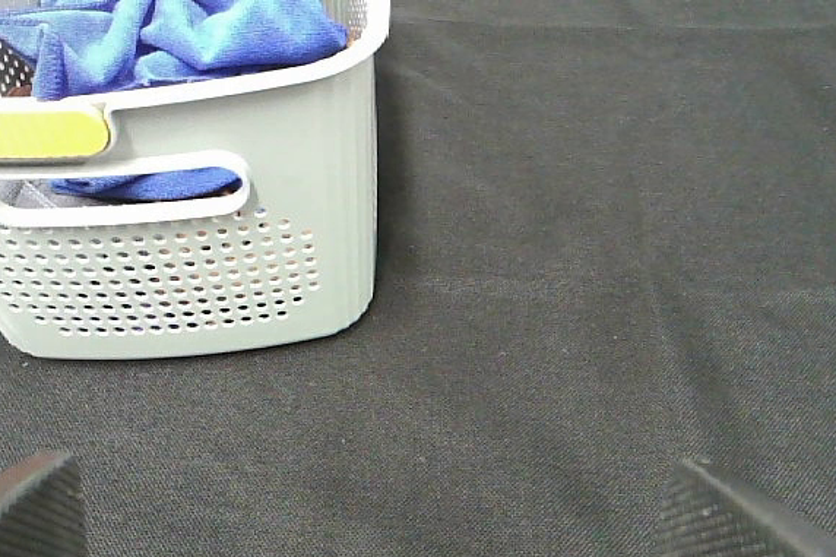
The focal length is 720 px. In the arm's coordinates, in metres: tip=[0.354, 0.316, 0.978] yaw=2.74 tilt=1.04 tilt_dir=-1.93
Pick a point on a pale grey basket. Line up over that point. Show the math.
Pale grey basket: at (177, 278)
Spot straight below the gripper: below the image
Gap right in the image ~ -0.114 m
Gap up in the image ~ 0.208 m
Image right, in the arm's axes = (cos(yaw), sin(yaw)) = (cos(2.74), sin(2.74)) = (-0.920, 0.391)
Image up, in the arm's axes = (-sin(yaw), cos(yaw)) = (-0.391, -0.920)
Move = gap right * image right + gap up * image up = -0.114 * (-0.920, 0.391) + 0.208 * (-0.391, -0.920) = (0.024, -0.236) m
Target = tip + move = (0.354, 0.316) + (0.024, -0.236) = (0.378, 0.080) m
Distance to move = sqrt(0.024**2 + (-0.236)**2) = 0.237 m
Lined up already (within 0.02 m)? 0.237 >= 0.02, so no
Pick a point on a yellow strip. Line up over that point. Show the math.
Yellow strip: at (10, 132)
Spot straight below the gripper: below the image
Gap right in the image ~ -0.150 m
Gap up in the image ~ 0.189 m
Image right, in the arm's axes = (cos(yaw), sin(yaw)) = (cos(2.74), sin(2.74)) = (-0.920, 0.391)
Image up, in the arm's axes = (-sin(yaw), cos(yaw)) = (-0.391, -0.920)
Move = gap right * image right + gap up * image up = -0.150 * (-0.920, 0.391) + 0.189 * (-0.391, -0.920) = (0.064, -0.233) m
Target = tip + move = (0.354, 0.316) + (0.064, -0.233) = (0.418, 0.083) m
Distance to move = sqrt(0.064**2 + (-0.233)**2) = 0.242 m
Lined up already (within 0.02 m)? 0.242 >= 0.02, so no
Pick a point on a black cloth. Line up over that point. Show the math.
Black cloth: at (572, 294)
Spot straight below the gripper: below the image
Gap right in the image ~ 0.117 m
Gap up in the image ~ 0.257 m
Image right, in the arm's axes = (cos(yaw), sin(yaw)) = (cos(2.74), sin(2.74)) = (-0.920, 0.391)
Image up, in the arm's axes = (-sin(yaw), cos(yaw)) = (-0.391, -0.920)
Move = gap right * image right + gap up * image up = 0.117 * (-0.920, 0.391) + 0.257 * (-0.391, -0.920) = (-0.208, -0.191) m
Target = tip + move = (0.354, 0.316) + (-0.208, -0.191) = (0.146, 0.125) m
Distance to move = sqrt((-0.208)**2 + (-0.191)**2) = 0.282 m
Lined up already (within 0.02 m)? 0.282 >= 0.02, so no
